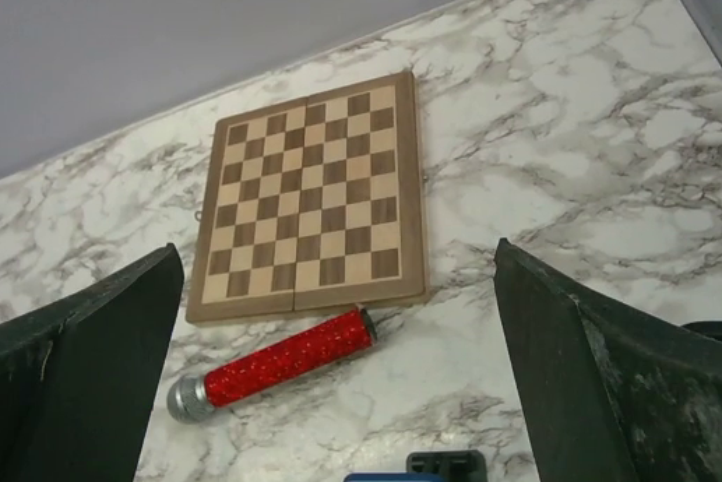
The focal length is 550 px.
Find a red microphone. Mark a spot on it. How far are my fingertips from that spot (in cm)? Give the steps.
Where the fingertips would meet: pixel (336, 257), depth ≈ 14.9 cm
Red microphone: pixel (194, 397), depth ≈ 55.8 cm
Ahead = object depth - fingertip depth = 55.8 - 14.9 = 40.9 cm
Right of the fingertips ≈ -16.1 cm
Down from the fingertips ≈ 19.8 cm
Total distance = √(ahead² + right² + down²) = √(40.9² + (-16.1)² + 19.8²) = 48.2 cm
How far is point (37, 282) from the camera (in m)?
0.80
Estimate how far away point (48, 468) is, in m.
0.09
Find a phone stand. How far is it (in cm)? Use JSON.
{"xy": [461, 468], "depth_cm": 46.0}
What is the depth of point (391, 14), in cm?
76.2
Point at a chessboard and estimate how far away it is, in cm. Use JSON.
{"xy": [313, 220], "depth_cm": 63.1}
